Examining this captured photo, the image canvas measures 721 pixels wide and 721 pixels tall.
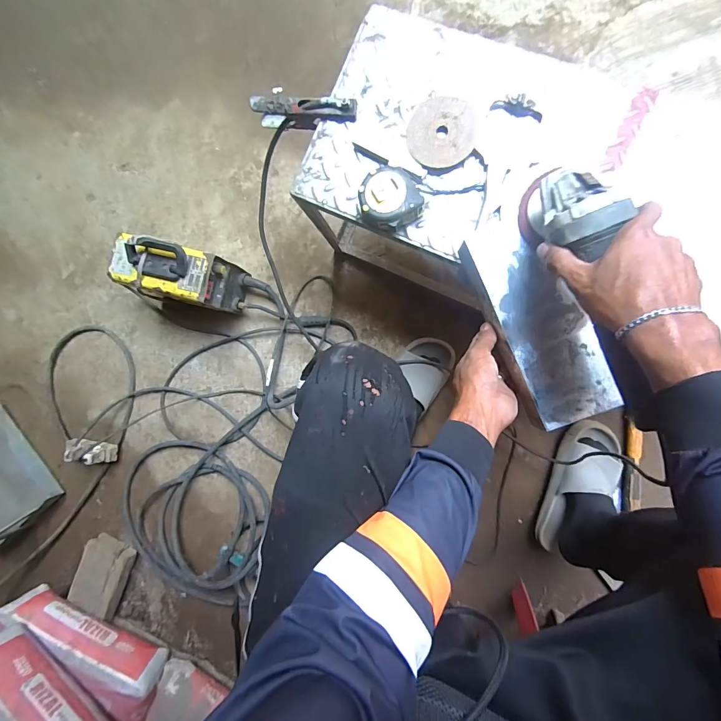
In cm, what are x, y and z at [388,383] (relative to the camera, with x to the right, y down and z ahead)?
(2.6, 2.1, 34.2)

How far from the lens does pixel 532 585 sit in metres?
0.790

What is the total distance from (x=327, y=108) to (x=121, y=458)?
0.927 meters

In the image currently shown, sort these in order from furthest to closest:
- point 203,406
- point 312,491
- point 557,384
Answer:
point 203,406, point 557,384, point 312,491

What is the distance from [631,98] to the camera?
49.0cm

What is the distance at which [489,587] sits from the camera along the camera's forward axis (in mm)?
812

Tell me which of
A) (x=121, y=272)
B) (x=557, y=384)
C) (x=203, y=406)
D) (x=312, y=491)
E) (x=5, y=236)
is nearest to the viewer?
(x=312, y=491)

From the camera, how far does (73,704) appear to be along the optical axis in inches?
26.73

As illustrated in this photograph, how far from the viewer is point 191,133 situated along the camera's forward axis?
93.5 centimetres

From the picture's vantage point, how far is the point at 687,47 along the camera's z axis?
0.747 meters

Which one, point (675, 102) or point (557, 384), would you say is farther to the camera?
point (675, 102)

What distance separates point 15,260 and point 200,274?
71.4 centimetres

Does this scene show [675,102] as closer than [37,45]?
Yes

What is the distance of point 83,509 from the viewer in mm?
941

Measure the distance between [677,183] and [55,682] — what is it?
62.93 inches

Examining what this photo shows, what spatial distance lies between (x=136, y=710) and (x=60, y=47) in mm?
1574

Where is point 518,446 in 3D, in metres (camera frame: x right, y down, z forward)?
(0.336, 0.182, 0.783)

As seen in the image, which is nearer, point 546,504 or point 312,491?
point 312,491

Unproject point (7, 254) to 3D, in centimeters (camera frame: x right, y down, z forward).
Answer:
(-98.1, -29.4, 102.4)

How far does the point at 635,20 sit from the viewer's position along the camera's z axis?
29.98 inches

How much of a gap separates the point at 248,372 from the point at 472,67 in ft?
2.368

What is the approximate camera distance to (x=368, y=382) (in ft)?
1.087

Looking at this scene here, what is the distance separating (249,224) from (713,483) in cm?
92.0
